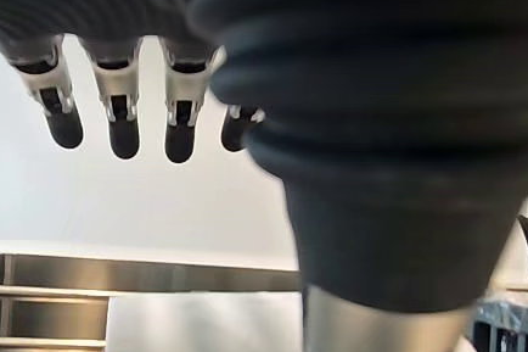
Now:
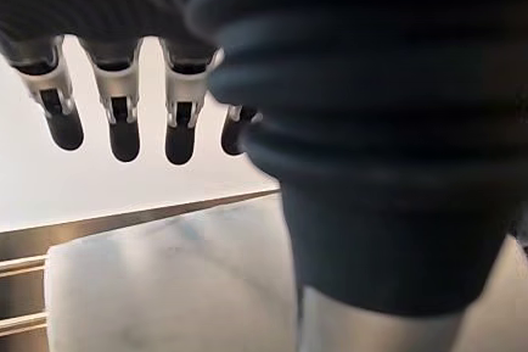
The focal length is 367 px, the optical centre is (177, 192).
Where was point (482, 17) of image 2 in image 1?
on the gripper
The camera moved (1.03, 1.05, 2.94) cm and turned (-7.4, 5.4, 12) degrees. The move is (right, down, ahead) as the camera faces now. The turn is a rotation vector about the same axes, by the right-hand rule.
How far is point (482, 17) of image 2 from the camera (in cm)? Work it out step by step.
In image 1: it moves with the camera, so can't triangulate
Estimated depth ≈ 4.3 cm
